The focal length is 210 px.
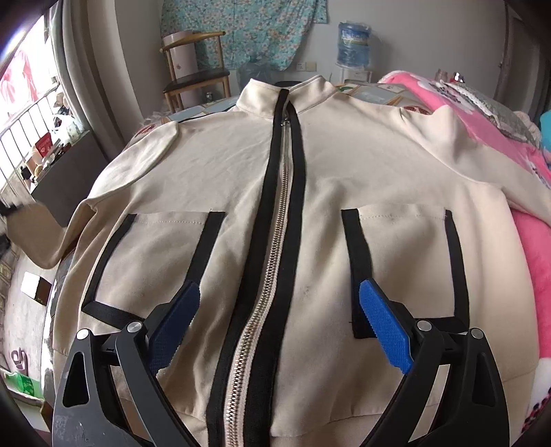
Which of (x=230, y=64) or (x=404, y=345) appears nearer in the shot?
(x=404, y=345)

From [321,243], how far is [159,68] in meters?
1.89

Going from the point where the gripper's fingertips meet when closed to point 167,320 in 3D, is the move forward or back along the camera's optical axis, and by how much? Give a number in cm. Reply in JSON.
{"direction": "back", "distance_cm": 5.4}

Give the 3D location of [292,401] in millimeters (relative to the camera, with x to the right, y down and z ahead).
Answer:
(6, 100, 88)

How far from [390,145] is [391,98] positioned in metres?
0.24

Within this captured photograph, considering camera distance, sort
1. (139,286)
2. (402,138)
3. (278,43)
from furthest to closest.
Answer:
(278,43) > (402,138) > (139,286)

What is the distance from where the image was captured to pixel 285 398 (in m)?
0.09

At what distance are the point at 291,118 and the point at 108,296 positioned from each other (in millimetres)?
316

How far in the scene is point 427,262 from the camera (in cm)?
14.6

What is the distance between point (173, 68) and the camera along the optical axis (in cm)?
100.9

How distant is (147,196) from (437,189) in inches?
12.66

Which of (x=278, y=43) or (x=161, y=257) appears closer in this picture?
(x=161, y=257)

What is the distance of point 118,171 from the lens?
0.883 ft

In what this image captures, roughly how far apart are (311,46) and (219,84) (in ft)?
2.75

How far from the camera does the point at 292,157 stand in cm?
23.3

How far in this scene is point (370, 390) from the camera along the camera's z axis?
0.09 m

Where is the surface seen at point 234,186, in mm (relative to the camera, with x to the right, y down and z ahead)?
(-49, -39, 212)

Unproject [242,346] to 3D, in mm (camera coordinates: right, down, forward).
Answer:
(-23, 74, 111)

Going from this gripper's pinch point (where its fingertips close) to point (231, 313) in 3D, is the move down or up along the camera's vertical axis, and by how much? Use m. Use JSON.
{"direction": "down", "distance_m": 0.024}

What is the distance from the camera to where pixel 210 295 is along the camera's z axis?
13.4 cm

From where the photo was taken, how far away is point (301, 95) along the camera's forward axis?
1.003ft

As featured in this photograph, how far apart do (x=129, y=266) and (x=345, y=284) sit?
0.18m

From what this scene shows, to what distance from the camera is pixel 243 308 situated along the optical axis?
0.13 metres

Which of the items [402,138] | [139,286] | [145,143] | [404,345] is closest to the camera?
[404,345]

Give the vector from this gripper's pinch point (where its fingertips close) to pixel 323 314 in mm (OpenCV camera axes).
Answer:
(25, 20, -5)

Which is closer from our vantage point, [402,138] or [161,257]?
[161,257]

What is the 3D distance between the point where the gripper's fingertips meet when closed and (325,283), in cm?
3.1
